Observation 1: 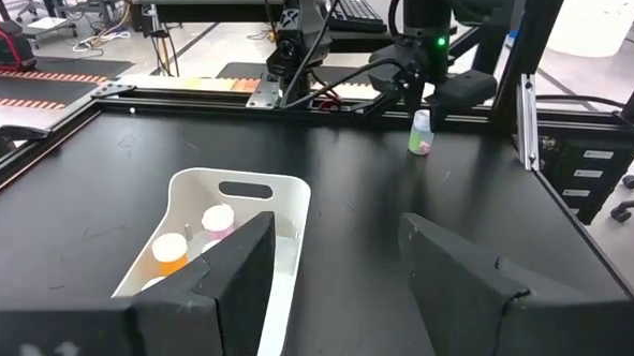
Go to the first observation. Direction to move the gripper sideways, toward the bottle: right.
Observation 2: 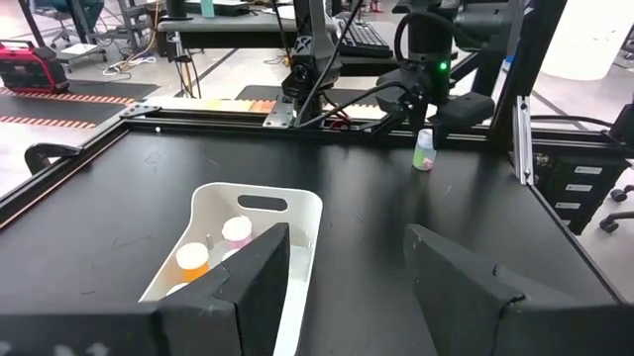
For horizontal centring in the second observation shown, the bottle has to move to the left.
